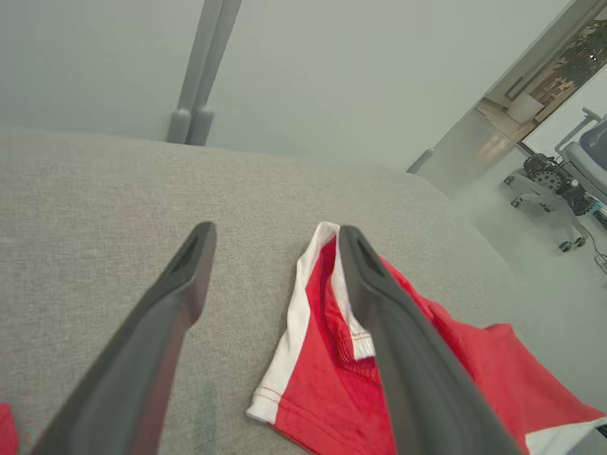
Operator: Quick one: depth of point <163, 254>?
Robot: approximately 0.220 meters
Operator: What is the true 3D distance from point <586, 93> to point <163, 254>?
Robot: approximately 3.953 meters
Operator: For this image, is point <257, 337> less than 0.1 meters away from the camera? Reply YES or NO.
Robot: NO
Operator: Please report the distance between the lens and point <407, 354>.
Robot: approximately 0.067 meters
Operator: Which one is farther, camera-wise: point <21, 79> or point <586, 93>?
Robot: point <586, 93>
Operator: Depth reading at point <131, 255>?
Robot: approximately 0.207 meters
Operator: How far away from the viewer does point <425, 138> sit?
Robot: approximately 1.108 meters
